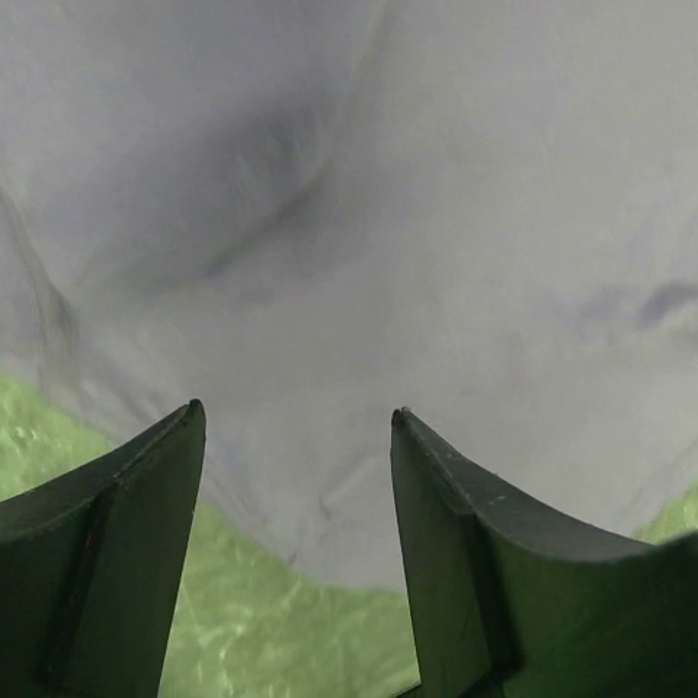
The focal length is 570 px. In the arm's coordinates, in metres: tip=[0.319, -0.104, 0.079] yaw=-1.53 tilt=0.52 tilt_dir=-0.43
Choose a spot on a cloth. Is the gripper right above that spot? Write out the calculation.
Cloth: pixel (493, 217)
Going straight down, the gripper lands at: (258, 325)
Offset right in the picture ≈ 0.091 m
Offset up in the picture ≈ 0.036 m
Picture right, in the arm's axes = (cos(yaw), sin(yaw)) = (cos(-1.53), sin(-1.53)) = (0.041, -0.999)
Picture up, in the arm's axes = (-sin(yaw), cos(yaw)) = (0.999, 0.041)
Move = offset right × picture right + offset up × picture up = 0.091 × (0.041, -0.999) + 0.036 × (0.999, 0.041) = (0.040, -0.089) m
Goal = tip + move = (0.319, -0.104) + (0.040, -0.089) = (0.359, -0.193) m
Distance to move = √(0.040² + (-0.089)²) = 0.098 m
Lined up (within 0.02 m)? 0.098 ≥ 0.02, so no
